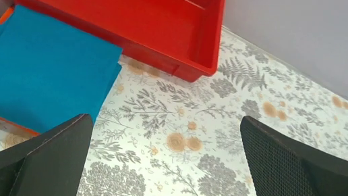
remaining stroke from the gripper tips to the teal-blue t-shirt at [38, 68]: 21.9 cm
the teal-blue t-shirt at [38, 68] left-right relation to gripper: Left
